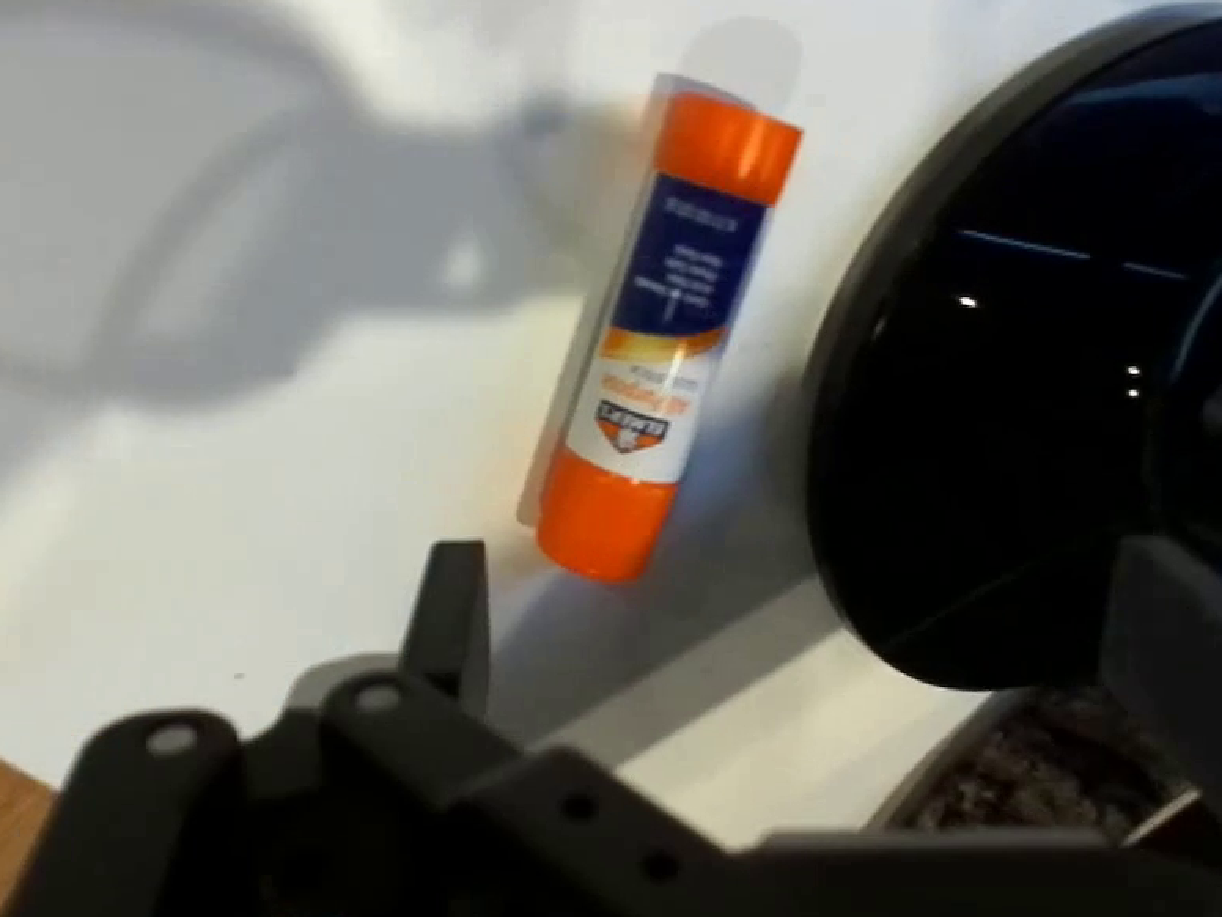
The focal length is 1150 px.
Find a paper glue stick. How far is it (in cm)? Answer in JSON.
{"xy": [655, 337], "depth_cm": 24.0}
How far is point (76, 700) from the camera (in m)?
0.24
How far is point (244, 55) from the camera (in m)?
0.21
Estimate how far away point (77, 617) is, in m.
0.24
